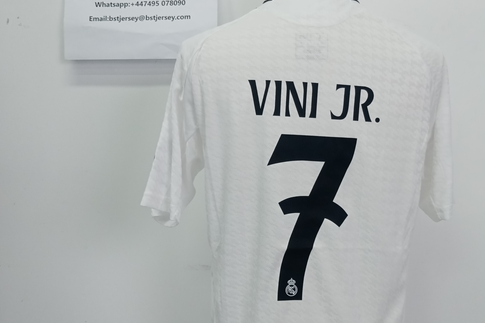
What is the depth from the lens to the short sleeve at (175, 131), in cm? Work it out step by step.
Edge pixels: (204, 38), (160, 221)
True span across the line of sight ~ 31.3 cm
Span in the image = sqrt((204 - 160)**2 + (221 - 38)**2) = 188 px
Focal length ~ 550 px
Distance from the camera = focal length * true span / span in the image = 550 * 31.3 / 188 = 91.6 cm
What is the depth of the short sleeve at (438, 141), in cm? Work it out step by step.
Edge pixels: (443, 62), (442, 220)
True span across the line of sight ~ 27.5 cm
Span in the image = sqrt((443 - 442)**2 + (220 - 62)**2) = 158 px
Distance from the camera = focal length * true span / span in the image = 550 * 27.5 / 158 = 95.7 cm
